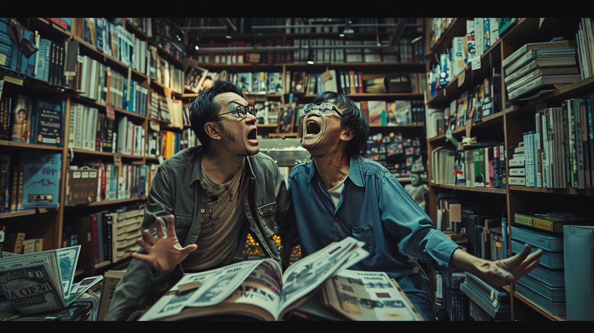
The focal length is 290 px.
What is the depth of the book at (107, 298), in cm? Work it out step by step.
Endpoints: (119, 270), (97, 320)
Real size ≈ 23.3 cm
Size in the image = sqrt((119 - 97)^2 + (320 - 270)^2) = 55 px
Depth = focal length * real size / size in the image = 290 * 23.3 / 55 = 122.9 cm
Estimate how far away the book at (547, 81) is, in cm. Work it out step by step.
Endpoints: (507, 93), (579, 74)
Real size ≈ 35.6 cm
Size in the image = sqrt((579 - 507)^2 + (93 - 74)^2) = 74 px
Depth = focal length * real size / size in the image = 290 * 35.6 / 74 = 139.5 cm
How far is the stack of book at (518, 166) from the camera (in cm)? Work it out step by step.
Endpoints: (520, 142), (520, 185)
Real size ≈ 25.4 cm
Size in the image = 185 - 142 = 43 px
Depth = focal length * real size / size in the image = 290 * 25.4 / 43 = 171.3 cm
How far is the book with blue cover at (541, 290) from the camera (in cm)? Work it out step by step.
Endpoints: (517, 280), (565, 297)
Real size ≈ 24.8 cm
Size in the image = sqrt((565 - 517)^2 + (297 - 280)^2) = 51 px
Depth = focal length * real size / size in the image = 290 * 24.8 / 51 = 141.0 cm
